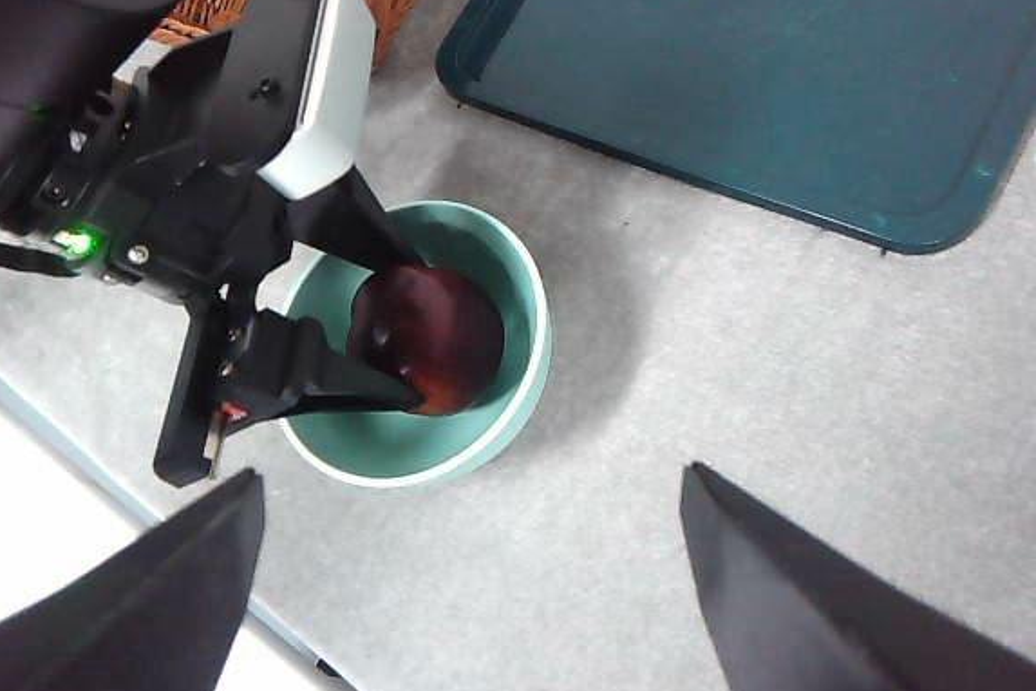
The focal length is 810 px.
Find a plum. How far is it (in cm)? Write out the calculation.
Location: (427, 326)
Endpoints: (369, 277), (488, 388)
Size in pixels = √((488 − 369)² + (388 − 277)²) = 163 px
True size ≈ 6.4 cm
Distance = focal length × true size / size in pixels = 810 × 6.4 / 163 = 31.8 cm
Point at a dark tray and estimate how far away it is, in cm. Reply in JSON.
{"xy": [796, 46], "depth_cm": 36.5}
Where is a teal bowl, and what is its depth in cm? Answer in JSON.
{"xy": [378, 451], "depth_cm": 32.9}
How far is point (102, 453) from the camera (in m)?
0.43
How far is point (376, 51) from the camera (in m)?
0.45
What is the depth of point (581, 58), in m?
0.41
